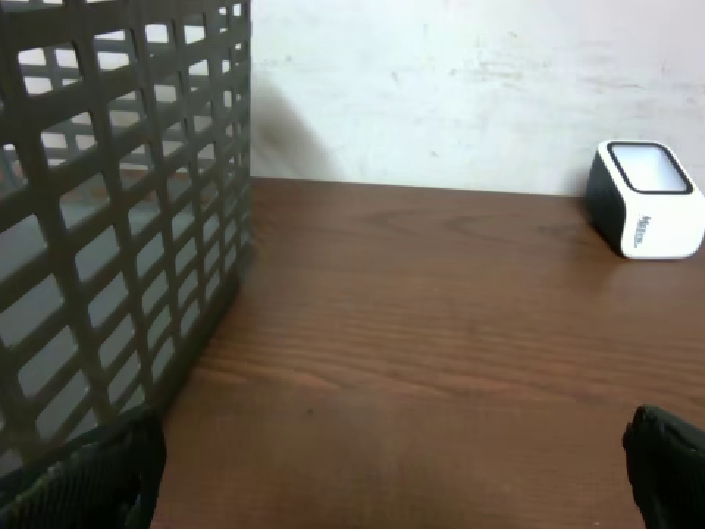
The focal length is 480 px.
depth of the white barcode scanner
(in cm) Format: JSON Answer: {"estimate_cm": 45}
Need the left-right offset of the white barcode scanner wrt the fingertips. (in cm) Format: JSON Positive means right. Answer: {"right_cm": 25}
